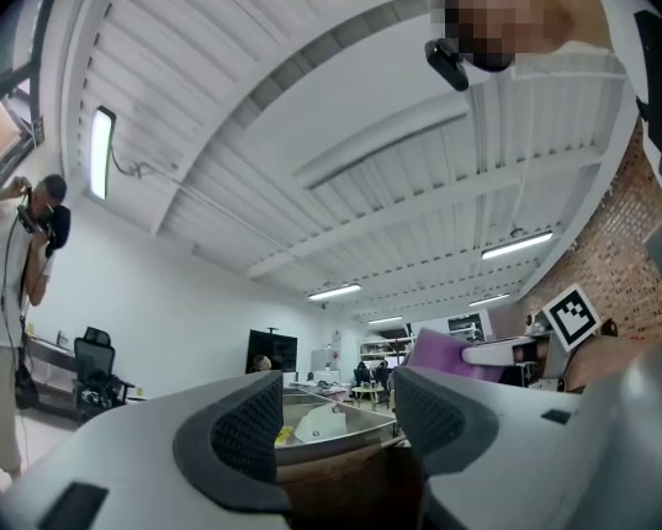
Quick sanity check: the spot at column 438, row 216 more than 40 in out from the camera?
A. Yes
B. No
A
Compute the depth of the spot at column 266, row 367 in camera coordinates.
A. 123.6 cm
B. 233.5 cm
B
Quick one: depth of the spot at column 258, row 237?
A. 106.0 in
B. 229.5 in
A
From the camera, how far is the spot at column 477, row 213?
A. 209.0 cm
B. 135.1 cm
A
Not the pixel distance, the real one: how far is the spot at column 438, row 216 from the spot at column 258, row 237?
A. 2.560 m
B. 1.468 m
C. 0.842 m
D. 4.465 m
A
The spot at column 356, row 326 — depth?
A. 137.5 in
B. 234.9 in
B
